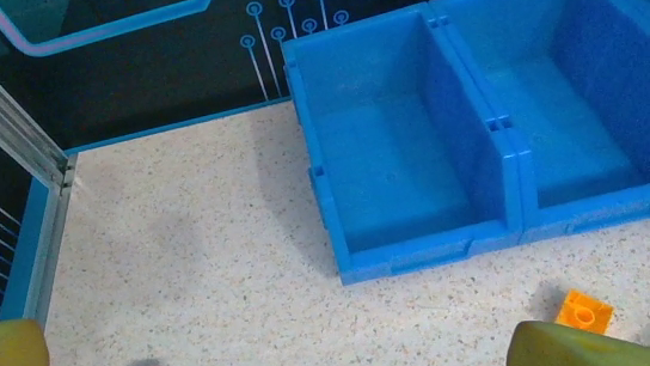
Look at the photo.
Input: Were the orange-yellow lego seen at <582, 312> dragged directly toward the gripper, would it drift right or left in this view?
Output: left
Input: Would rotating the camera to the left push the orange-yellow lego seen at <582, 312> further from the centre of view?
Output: yes
